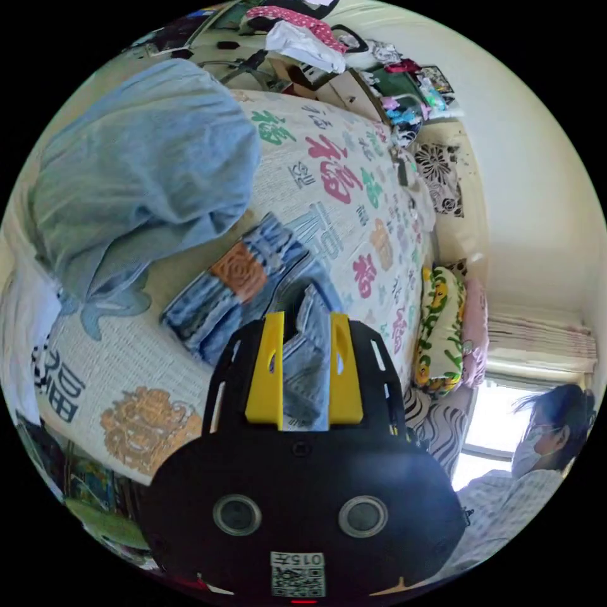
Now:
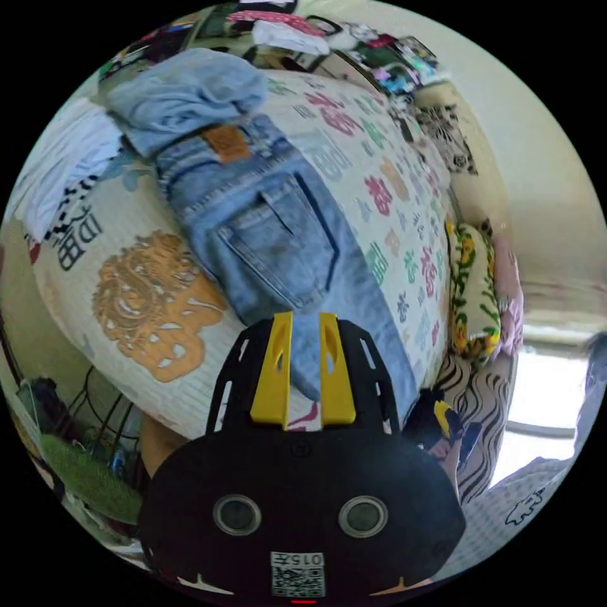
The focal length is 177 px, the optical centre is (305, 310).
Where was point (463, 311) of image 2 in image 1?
[427, 353]
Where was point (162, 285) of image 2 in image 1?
[167, 429]
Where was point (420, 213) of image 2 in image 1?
[400, 274]
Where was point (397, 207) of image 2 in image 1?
[379, 282]
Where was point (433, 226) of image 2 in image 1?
[410, 280]
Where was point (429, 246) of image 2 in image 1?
[403, 305]
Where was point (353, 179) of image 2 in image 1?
[342, 267]
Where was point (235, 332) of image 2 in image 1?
hidden
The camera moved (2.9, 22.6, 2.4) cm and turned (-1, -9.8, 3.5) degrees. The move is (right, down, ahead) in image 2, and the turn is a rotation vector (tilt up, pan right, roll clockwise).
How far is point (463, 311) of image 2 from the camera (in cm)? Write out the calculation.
Same point in image 1: (427, 353)
Lens distortion: too large to triangulate
Depth ≈ 85.0 cm
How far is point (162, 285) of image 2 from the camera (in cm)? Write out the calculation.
Same point in image 1: (167, 429)
Lens distortion: too large to triangulate
Depth ≈ 19.5 cm
